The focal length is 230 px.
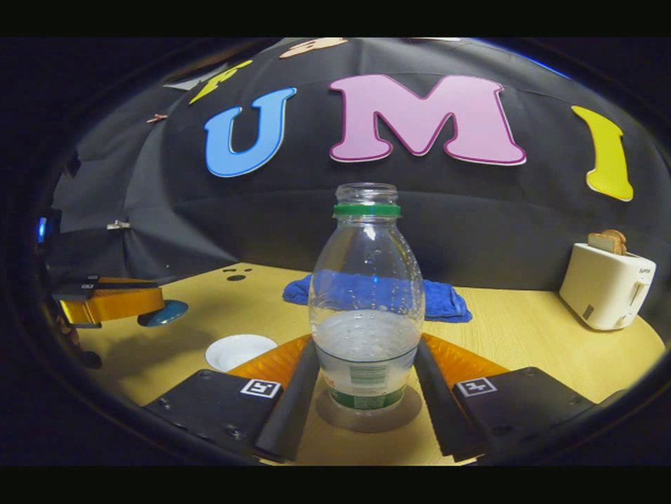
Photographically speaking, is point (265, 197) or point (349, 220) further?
point (265, 197)

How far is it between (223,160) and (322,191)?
0.308 metres

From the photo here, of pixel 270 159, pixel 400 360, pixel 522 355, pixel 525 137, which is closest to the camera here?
pixel 400 360

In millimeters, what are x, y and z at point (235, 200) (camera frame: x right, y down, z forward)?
(-290, -166, 579)

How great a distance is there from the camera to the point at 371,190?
0.333 feet

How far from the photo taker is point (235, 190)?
565 millimetres

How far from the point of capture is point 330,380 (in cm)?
11.8

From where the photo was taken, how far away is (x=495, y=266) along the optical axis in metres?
0.408

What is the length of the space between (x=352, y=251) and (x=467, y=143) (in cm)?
42.9

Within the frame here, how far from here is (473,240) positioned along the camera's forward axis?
0.412 metres

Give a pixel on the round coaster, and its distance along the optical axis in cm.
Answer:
(368, 414), 12.6 cm

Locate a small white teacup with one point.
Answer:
(241, 350)

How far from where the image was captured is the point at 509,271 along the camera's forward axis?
0.398 meters

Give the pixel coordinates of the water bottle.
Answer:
(366,301)

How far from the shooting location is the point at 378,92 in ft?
1.180

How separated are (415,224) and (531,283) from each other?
0.343m

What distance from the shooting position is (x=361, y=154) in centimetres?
43.5

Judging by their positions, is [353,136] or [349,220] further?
[353,136]

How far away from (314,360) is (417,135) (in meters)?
0.464

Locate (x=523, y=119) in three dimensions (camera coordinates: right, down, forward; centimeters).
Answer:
(38.2, -33.4, 25.7)

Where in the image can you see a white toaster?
(606, 286)
